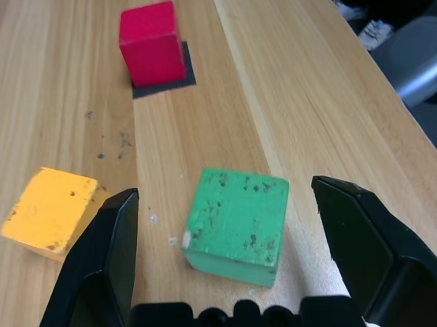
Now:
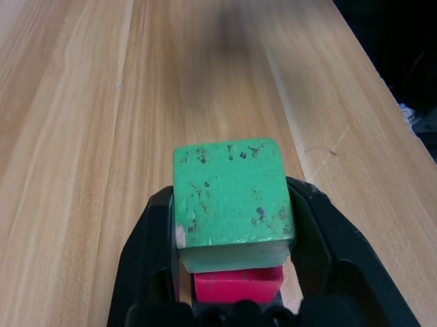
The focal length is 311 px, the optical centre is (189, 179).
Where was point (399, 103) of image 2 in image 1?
[378, 21]
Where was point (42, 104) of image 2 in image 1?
[15, 5]
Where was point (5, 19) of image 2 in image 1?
out of view
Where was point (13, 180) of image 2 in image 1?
[0, 53]
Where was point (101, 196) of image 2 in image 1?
[66, 49]
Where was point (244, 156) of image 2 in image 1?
moved
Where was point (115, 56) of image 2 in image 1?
out of view
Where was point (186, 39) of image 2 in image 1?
out of view
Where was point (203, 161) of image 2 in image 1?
moved
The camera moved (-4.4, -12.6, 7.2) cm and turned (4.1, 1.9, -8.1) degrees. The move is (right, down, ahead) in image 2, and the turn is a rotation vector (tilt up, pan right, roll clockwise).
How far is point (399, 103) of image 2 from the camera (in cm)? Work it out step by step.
In image 1: (378, 21)
Lens distortion: small
With the camera's turn undone = (378, 21) rotated by (-4.1, -1.9, 8.1) degrees = (377, 76)
Shift in y = 76 − 103 = -27 px
Pixels from centre = 76 − 179 = -103 px
Depth = (focal length × move down − pixels from centre × move ahead) / shift = (311 × (-12.6) − (-103) × 7.2) / (-27) = (-3918.6 − (-741.6)) / (-27) = -3177 / (-27) = 117.7 cm
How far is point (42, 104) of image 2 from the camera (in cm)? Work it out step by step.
In image 1: (15, 5)
Lens distortion: small
With the camera's turn undone = (15, 5) rotated by (-4.1, -1.9, 8.1) degrees = (33, 8)
Shift in y = 8 − 104 = -96 px
Pixels from centre = 8 − 179 = -171 px
Depth = (focal length × move down − pixels from centre × move ahead) / shift = (311 × (-12.6) − (-171) × 7.2) / (-96) = (-3918.6 − (-1231.2)) / (-96) = -2687.4 / (-96) = 28.0 cm
